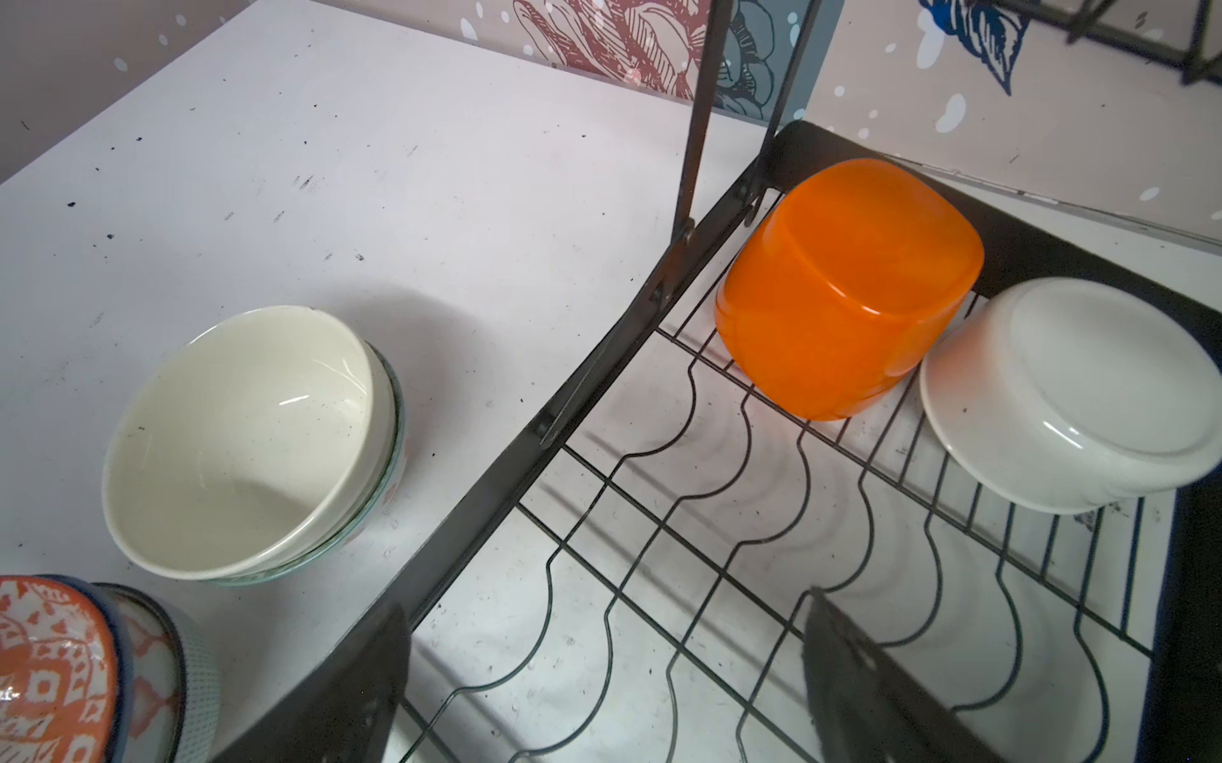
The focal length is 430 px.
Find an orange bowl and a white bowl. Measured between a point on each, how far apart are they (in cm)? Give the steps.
Orange bowl: at (846, 285), depth ≈ 18.5 cm
White bowl: at (1086, 396), depth ≈ 19.0 cm
Gap across the image ≈ 11.9 cm
Depth gap = 19.0 − 18.5 = 0.5 cm
Total distance = √(gap across the image² + depth gap²) = √(11.9² + 0.5²) = 11.9 cm
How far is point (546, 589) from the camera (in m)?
0.225
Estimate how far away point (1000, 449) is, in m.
0.202
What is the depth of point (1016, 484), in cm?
20.5
